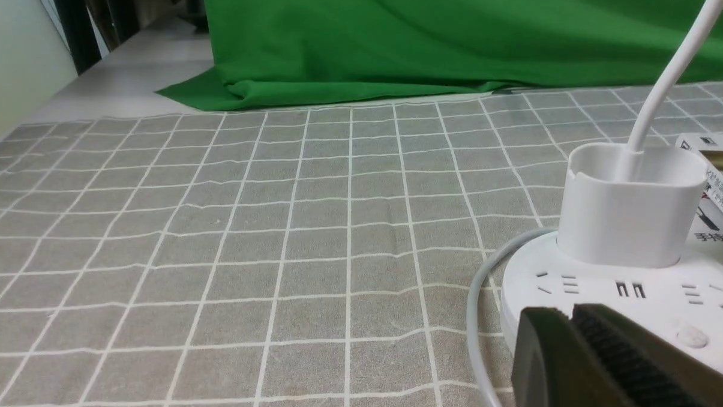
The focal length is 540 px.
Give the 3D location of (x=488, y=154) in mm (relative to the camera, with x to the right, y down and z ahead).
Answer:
(115, -44, 493)

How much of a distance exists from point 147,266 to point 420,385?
0.217 m

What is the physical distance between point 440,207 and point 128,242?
0.793 ft

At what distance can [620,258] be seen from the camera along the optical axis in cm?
30.9

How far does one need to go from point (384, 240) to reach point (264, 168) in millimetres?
161

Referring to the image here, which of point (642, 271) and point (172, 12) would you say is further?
point (172, 12)

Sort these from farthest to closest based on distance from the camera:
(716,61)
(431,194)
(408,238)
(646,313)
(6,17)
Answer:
1. (6,17)
2. (716,61)
3. (431,194)
4. (408,238)
5. (646,313)

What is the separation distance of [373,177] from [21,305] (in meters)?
0.278

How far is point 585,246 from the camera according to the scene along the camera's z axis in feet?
1.023

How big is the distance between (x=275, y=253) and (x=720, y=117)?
44.3cm

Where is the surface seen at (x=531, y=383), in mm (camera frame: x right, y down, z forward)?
(34, 36, 110)

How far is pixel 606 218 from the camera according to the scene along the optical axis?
0.976 feet

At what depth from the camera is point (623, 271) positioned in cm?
30.9

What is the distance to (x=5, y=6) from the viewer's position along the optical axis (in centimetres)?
118.8

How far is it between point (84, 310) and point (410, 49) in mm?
427

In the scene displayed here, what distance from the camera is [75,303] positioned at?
0.360 meters

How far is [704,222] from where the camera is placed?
378 millimetres

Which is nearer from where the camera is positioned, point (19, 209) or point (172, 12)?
point (19, 209)

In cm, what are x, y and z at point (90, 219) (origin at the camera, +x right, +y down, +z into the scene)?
(-22.2, 1.3, 44.5)

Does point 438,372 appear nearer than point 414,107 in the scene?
Yes

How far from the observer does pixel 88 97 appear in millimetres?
684

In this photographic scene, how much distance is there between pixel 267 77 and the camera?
24.85 inches

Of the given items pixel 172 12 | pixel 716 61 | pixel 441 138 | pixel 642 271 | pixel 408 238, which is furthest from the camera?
pixel 172 12
